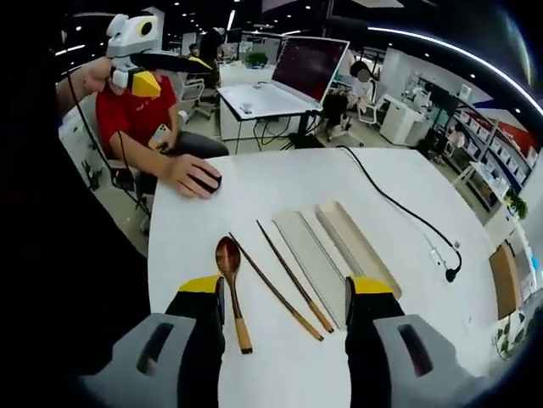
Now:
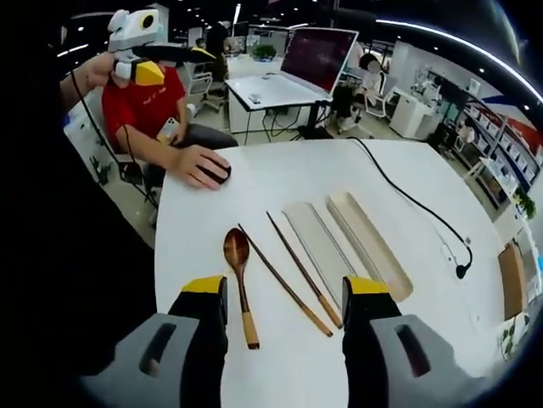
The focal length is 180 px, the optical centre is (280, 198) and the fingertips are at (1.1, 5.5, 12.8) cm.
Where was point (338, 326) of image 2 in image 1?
[328, 331]
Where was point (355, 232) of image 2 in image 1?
[343, 240]
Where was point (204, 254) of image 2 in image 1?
[196, 261]
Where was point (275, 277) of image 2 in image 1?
[266, 284]
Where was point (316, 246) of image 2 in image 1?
[305, 254]
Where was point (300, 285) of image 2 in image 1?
[291, 292]
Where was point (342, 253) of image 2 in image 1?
[331, 260]
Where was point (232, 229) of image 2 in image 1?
[223, 238]
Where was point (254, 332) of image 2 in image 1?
[247, 338]
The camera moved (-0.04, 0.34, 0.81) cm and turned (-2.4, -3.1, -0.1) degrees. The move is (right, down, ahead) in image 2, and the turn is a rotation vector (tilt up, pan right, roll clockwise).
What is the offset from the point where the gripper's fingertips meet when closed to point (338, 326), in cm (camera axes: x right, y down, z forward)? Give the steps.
Same point in image 1: (328, 331)
Lens distortion: too large to triangulate
Depth ≈ 19.9 cm
Right of the camera ≈ 8.1 cm
Down from the camera ≈ 18.2 cm
From the fingertips = (right, down, depth) − fingertips = (8.1, 18.2, 19.9) − (1.1, 5.5, 12.8) = (7.0, 12.7, 7.1) cm
Between the fingers? no
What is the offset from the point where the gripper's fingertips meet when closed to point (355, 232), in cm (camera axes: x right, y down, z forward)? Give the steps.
Same point in image 1: (343, 240)
Lens distortion: small
With the camera's turn undone = (343, 240) rotated by (2.4, 3.1, 0.1) degrees = (353, 233)
Disparity in x = 353 − 355 = -2 px, too small to triangulate
Depth ≈ 30.0 cm
Right of the camera ≈ 13.3 cm
Down from the camera ≈ 6.0 cm
From the fingertips = (right, down, depth) − fingertips = (13.3, 6.0, 30.0) − (1.1, 5.5, 12.8) = (12.2, 0.5, 17.2) cm
Between the fingers? no
